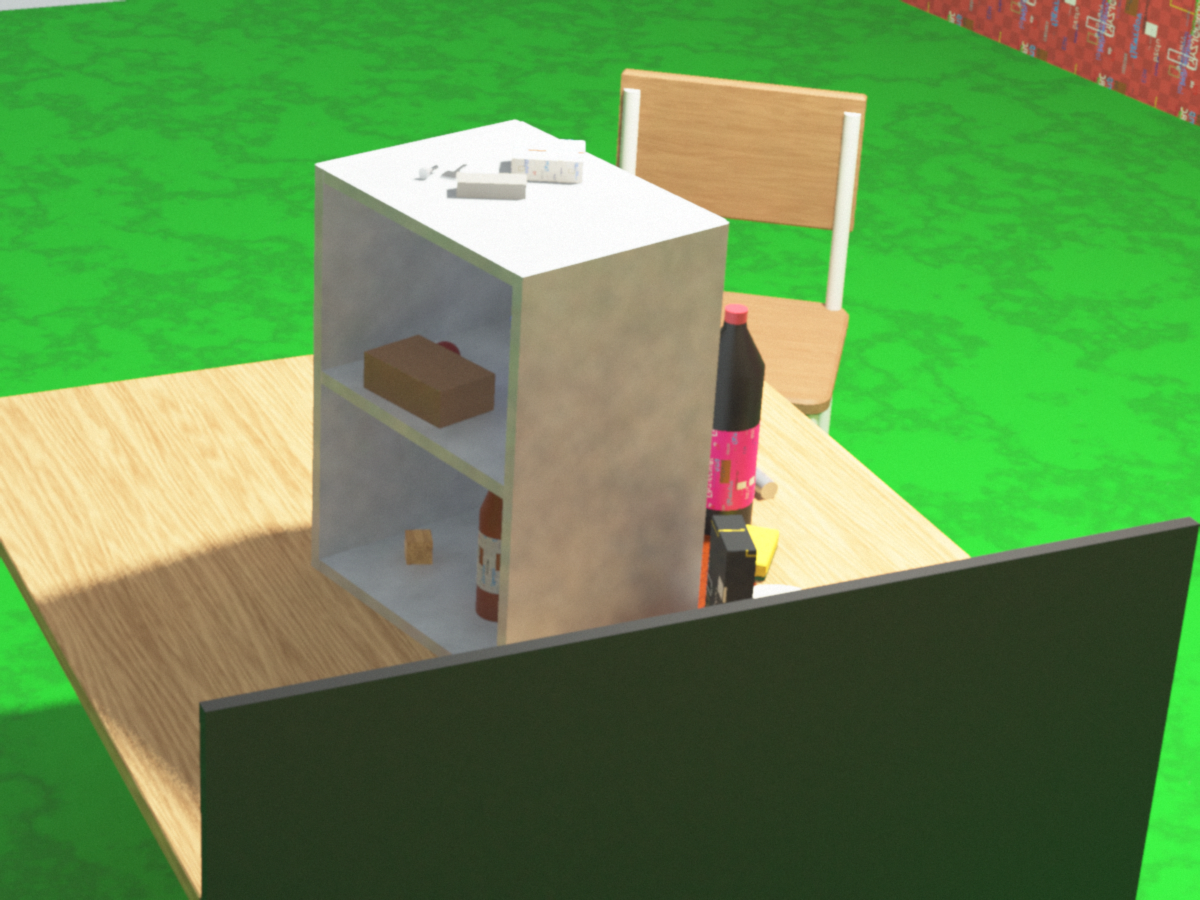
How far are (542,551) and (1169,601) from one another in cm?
73.5

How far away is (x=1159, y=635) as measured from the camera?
3260 millimetres

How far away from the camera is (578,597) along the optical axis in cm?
328.4

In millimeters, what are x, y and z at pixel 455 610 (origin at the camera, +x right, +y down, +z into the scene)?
(-178, 198, 3427)

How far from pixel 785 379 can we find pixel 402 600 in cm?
131.5

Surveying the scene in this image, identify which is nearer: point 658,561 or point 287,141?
point 658,561

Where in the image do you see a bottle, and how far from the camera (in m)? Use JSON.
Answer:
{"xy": [735, 420], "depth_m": 3.599}

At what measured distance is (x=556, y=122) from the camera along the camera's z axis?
23.015 ft

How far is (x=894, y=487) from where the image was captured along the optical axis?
528.5 cm

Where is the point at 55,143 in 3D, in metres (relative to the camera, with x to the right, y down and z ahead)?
(-1.312, -0.738, 6.687)

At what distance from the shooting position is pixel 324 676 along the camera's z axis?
3.30 metres

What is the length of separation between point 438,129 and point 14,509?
11.219 feet

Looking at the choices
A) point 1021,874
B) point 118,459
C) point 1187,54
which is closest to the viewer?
point 1021,874

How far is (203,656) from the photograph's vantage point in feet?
10.93

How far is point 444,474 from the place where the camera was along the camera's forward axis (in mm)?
3610

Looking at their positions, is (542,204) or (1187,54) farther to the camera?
(1187,54)

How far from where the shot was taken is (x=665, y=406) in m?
3.25

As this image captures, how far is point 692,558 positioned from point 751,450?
0.951ft
